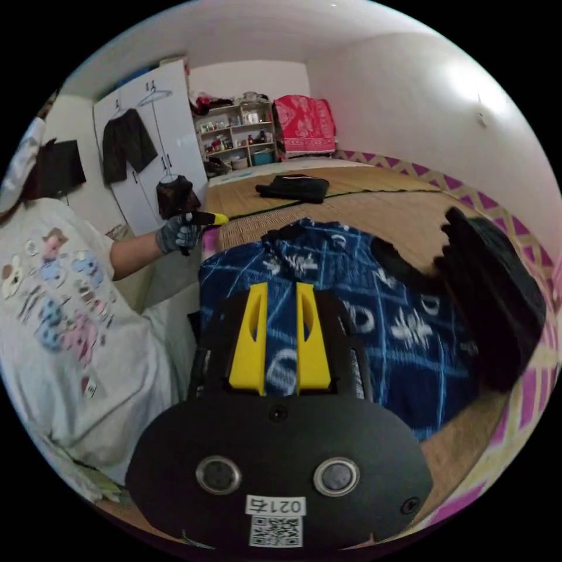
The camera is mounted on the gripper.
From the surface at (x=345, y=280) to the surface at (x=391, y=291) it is 9.2 cm.
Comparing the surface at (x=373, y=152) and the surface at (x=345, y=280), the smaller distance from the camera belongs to the surface at (x=345, y=280).
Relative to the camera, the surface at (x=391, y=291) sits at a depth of 26.8 cm.
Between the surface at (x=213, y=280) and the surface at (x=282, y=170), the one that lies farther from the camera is the surface at (x=282, y=170).
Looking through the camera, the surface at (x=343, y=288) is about 28.5 cm away.
